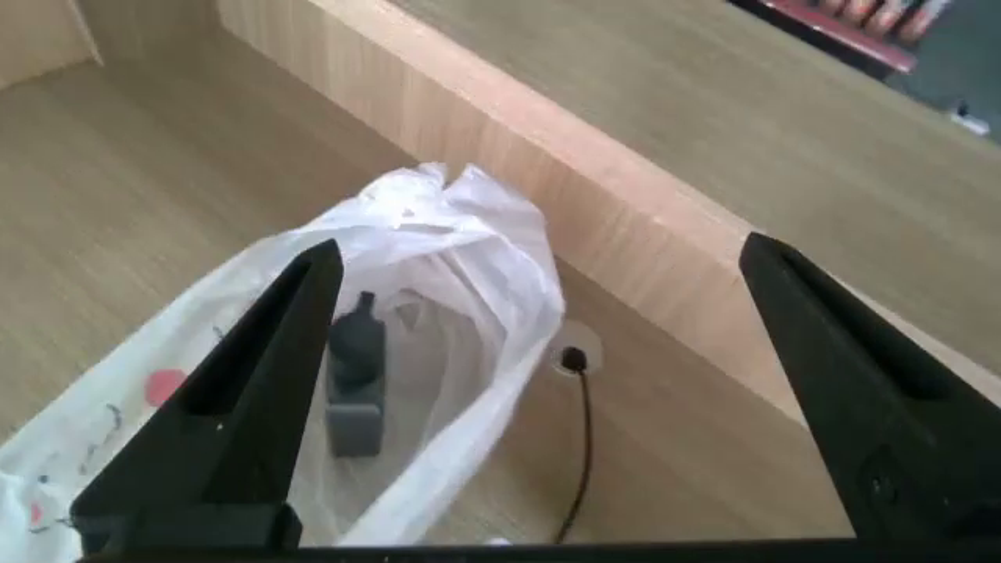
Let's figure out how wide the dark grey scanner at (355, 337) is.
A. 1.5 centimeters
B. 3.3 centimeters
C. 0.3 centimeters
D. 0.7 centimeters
B. 3.3 centimeters

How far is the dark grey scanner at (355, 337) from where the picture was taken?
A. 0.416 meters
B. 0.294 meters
B. 0.294 meters

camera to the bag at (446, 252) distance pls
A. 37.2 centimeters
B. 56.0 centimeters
A. 37.2 centimeters

